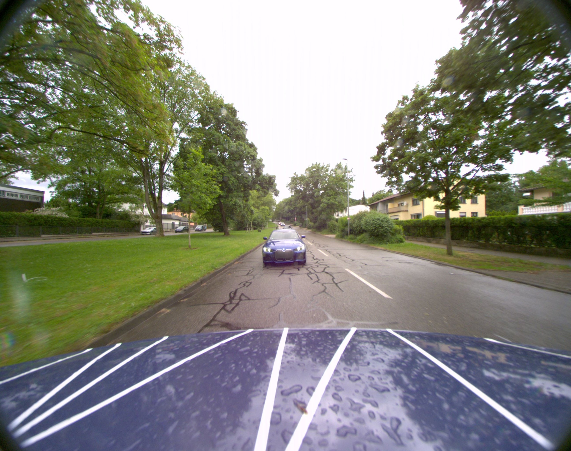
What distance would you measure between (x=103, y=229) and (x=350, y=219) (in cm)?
3603

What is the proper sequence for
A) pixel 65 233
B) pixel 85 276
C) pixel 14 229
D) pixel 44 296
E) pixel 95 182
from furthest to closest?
pixel 95 182
pixel 65 233
pixel 14 229
pixel 85 276
pixel 44 296

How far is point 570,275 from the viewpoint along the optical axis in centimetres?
638

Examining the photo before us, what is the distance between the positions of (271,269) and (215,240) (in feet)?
42.0

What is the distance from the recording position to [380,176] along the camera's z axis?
12305 mm

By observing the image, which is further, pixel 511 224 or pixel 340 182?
pixel 340 182

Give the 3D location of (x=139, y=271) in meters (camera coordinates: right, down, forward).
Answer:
(-4.98, 1.49, 6.79)

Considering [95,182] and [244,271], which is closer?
[244,271]

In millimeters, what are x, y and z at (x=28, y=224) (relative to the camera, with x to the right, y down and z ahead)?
(-27312, -394, 21191)

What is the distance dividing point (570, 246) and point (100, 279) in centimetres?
1721

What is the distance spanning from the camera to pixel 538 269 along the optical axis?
7.14m

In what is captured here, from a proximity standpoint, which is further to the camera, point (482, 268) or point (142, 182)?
point (142, 182)

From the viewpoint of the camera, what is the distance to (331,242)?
18.8 meters

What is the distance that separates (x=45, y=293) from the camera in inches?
176

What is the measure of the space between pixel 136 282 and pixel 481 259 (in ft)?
43.5

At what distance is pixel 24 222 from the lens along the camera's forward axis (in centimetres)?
2088

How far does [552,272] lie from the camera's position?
22.1ft

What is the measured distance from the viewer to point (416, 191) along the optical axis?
9.48m

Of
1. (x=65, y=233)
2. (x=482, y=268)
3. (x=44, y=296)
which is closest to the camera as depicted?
(x=44, y=296)

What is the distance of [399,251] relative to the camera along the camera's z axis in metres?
12.1

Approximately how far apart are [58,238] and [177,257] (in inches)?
870

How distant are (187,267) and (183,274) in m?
1.03

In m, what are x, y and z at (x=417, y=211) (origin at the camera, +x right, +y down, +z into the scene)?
(23.06, -2.86, 35.42)
